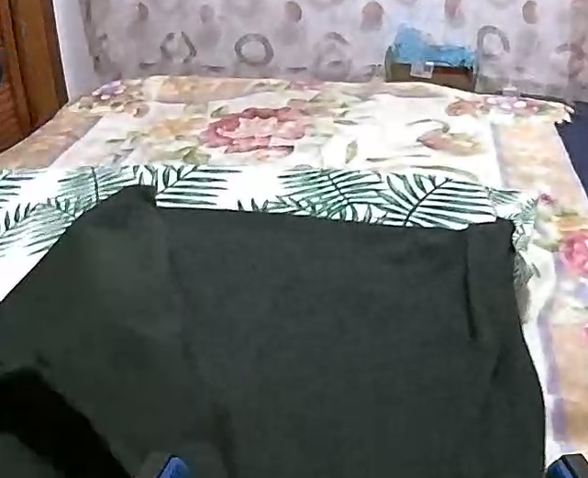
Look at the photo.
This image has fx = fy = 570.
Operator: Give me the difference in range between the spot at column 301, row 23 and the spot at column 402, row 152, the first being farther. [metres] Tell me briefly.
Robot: 0.95 meters.
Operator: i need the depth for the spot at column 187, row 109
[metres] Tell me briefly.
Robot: Maybe 1.45 meters.
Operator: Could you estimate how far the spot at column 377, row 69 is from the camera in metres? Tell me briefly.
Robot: About 2.16 meters from the camera.
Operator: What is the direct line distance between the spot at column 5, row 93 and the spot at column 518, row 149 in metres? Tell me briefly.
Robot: Roughly 1.24 meters in a straight line.
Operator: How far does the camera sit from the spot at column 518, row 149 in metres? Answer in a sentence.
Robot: Its depth is about 1.18 meters.
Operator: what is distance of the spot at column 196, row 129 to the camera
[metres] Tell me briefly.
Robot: 1.33 meters from the camera.
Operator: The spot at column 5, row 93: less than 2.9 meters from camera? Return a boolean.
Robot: True
